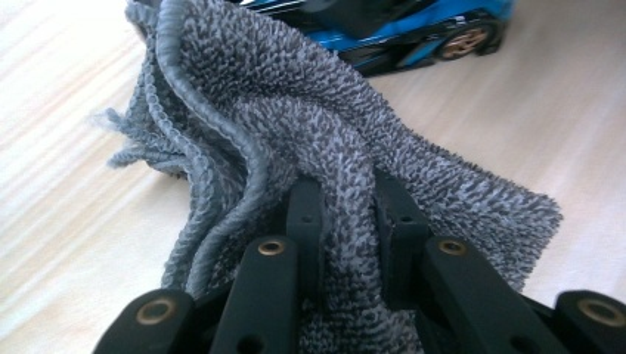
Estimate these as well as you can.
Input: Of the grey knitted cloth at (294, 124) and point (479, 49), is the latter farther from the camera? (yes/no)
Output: yes
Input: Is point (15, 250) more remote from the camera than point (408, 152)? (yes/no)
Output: yes
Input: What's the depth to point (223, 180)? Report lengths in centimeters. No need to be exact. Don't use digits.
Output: eight centimetres
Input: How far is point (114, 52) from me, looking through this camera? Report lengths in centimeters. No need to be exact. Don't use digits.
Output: fourteen centimetres
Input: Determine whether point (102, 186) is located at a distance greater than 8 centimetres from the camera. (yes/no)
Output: yes
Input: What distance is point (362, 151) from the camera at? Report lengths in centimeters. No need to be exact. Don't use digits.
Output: nine centimetres
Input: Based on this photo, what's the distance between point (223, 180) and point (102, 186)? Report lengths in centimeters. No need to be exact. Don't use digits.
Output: seven centimetres
